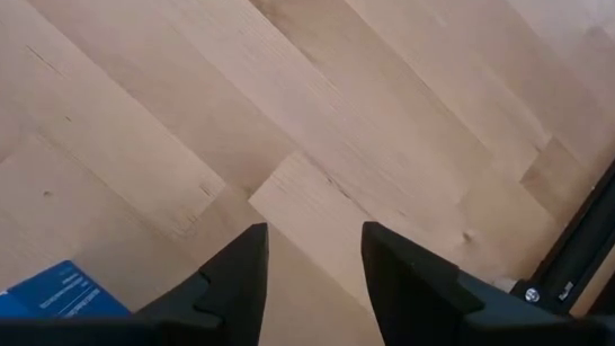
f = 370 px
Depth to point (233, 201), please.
21.7 cm
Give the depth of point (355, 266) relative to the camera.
23.3 cm
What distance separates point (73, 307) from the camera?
15.8 cm
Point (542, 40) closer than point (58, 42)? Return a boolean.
False
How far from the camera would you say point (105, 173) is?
20.1 cm
